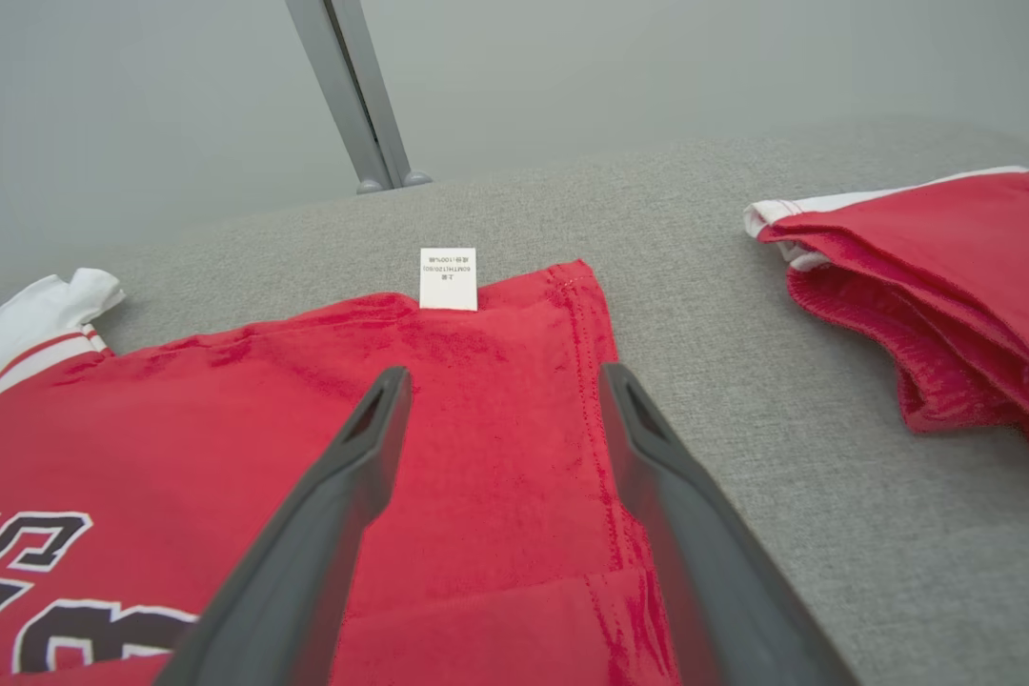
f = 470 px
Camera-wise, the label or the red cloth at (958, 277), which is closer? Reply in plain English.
Closer: the red cloth
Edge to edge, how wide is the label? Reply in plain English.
Close to 2.5 cm.
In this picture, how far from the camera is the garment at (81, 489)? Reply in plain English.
Looks like 18.7 cm.
